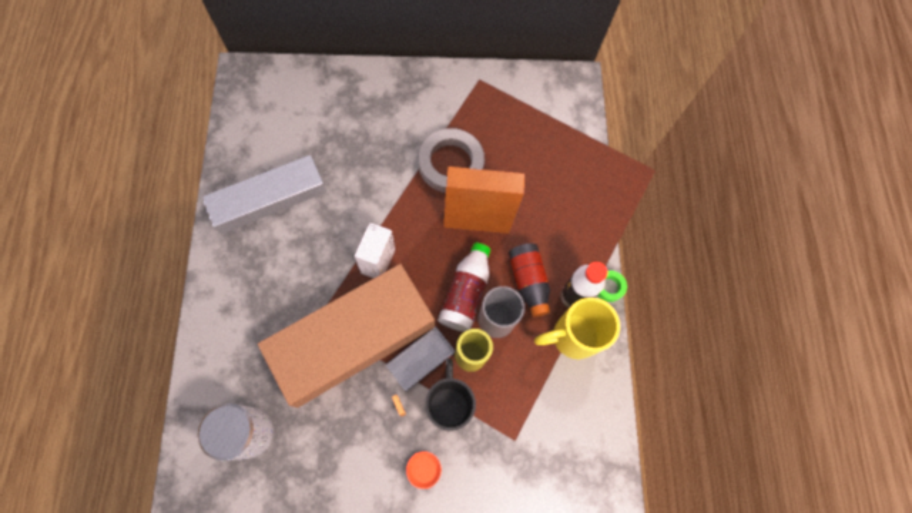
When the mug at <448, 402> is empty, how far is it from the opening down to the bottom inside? 0.084 m
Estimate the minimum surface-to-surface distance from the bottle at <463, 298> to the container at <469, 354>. 0.010 m
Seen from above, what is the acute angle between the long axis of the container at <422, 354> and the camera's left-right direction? 39°
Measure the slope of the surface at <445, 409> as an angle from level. 0°
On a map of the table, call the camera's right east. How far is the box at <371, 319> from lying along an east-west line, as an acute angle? 31°
